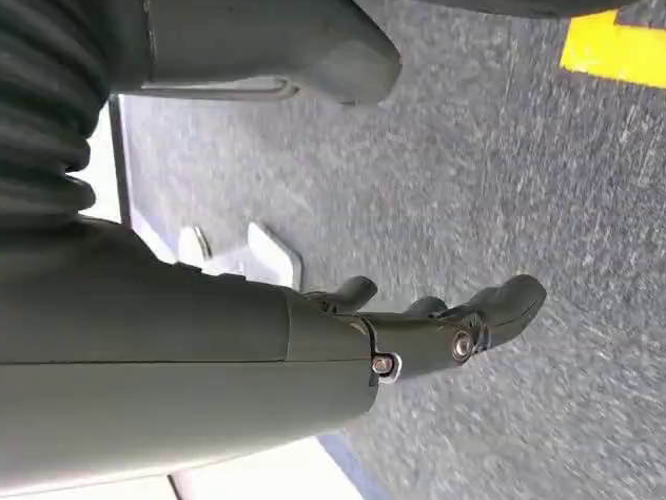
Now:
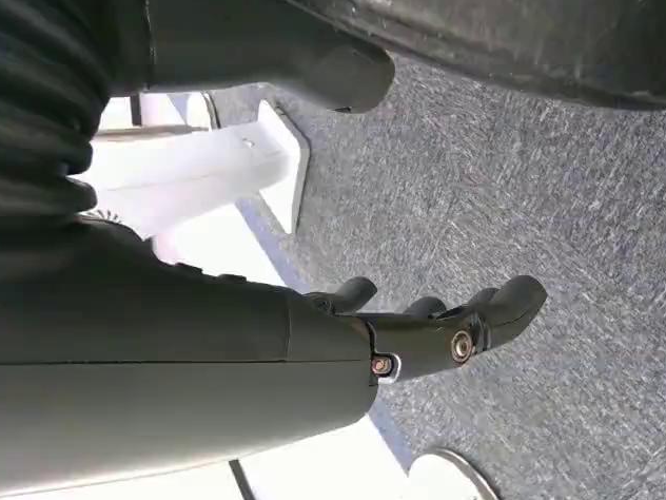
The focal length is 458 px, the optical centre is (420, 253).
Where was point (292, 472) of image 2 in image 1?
out of view
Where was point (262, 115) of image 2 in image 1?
[252, 239]
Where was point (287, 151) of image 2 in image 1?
[279, 268]
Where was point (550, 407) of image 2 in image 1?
[593, 488]
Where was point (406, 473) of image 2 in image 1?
out of view
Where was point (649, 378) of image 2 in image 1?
out of view
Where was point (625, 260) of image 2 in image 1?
[631, 308]
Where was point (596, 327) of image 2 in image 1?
[620, 385]
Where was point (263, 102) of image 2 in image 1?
[252, 227]
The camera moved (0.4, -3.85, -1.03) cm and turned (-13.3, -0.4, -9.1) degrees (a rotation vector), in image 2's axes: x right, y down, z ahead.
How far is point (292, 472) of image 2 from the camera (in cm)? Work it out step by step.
In image 1: out of view, so can't triangulate
Depth ≈ 166.5 cm
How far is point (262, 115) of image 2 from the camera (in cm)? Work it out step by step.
In image 1: (252, 239)
Lens distortion: small
With the camera's turn undone = (252, 239) rotated by (13.3, 0.4, 9.1) degrees = (262, 103)
Shift in y = 103 - 115 = -12 px
Pixels from centre = 103 - 253 = -150 px
Depth = (focal length · move down - pixels from centre · move ahead) / shift = (458 · (-3.85) - (-150) · (-1.03)) / (-12) = (-1763.3 - 154.5) / (-12) = -1917.8 / (-12) = 159.8 cm
